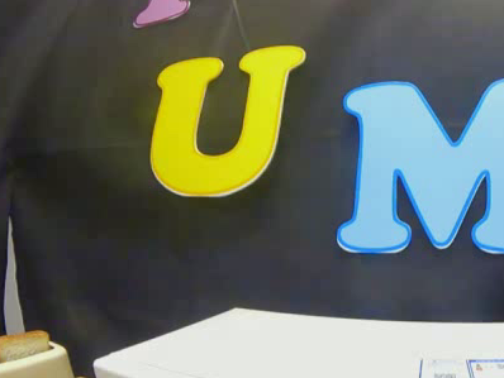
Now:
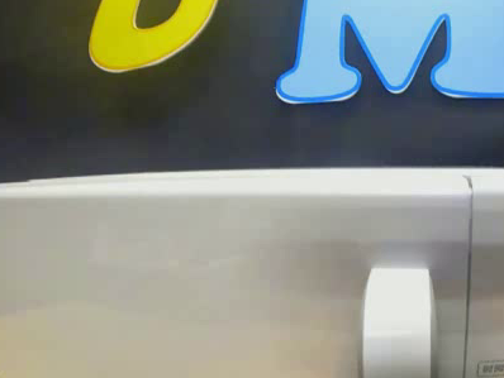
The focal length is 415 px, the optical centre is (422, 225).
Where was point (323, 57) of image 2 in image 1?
[378, 210]
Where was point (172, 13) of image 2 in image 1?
[234, 143]
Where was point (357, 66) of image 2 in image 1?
[408, 221]
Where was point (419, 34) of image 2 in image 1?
[462, 192]
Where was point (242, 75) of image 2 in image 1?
[302, 209]
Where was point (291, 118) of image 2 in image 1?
[349, 261]
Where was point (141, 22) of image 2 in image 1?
[202, 145]
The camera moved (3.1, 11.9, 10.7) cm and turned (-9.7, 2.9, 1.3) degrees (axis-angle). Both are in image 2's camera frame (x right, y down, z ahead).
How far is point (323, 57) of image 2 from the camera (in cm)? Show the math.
In image 1: (378, 210)
Lens distortion: too large to triangulate
Depth ≈ 49.1 cm
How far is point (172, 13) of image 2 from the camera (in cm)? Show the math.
In image 1: (234, 143)
Lens distortion: too large to triangulate
Depth ≈ 48.2 cm
